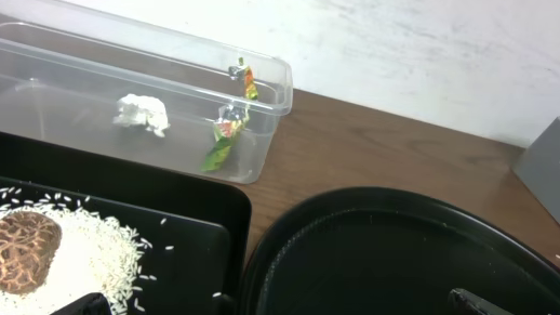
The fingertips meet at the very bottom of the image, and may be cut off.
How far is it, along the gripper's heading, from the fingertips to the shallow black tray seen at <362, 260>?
roughly 7.7 inches
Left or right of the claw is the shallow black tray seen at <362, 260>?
right
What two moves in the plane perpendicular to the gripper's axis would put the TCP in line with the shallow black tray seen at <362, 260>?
3.2 inches right, 5.3 inches down
